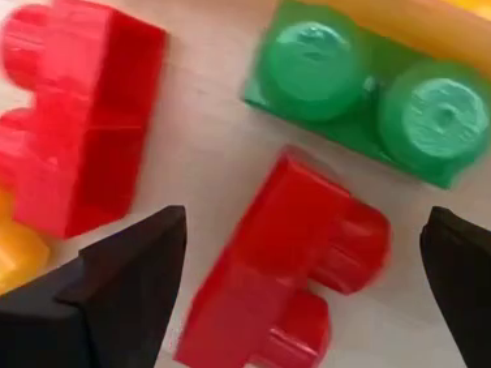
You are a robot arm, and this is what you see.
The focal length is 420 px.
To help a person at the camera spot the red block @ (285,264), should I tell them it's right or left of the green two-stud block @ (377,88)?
left

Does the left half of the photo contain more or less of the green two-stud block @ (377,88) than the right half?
less

